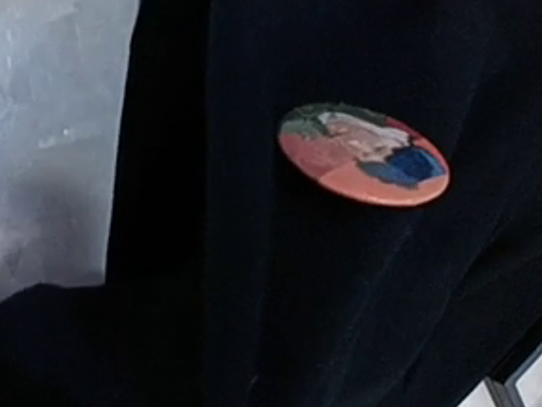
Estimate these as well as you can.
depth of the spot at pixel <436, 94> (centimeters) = 28
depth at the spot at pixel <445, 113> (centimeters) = 28
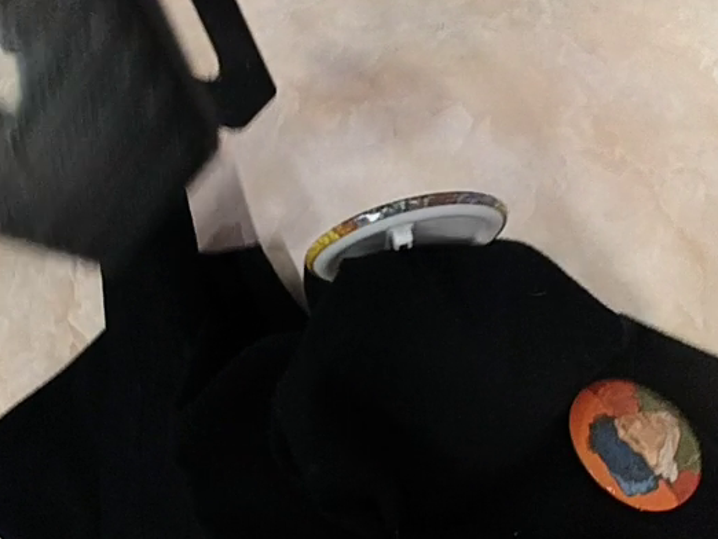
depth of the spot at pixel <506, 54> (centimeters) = 17
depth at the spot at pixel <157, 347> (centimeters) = 16
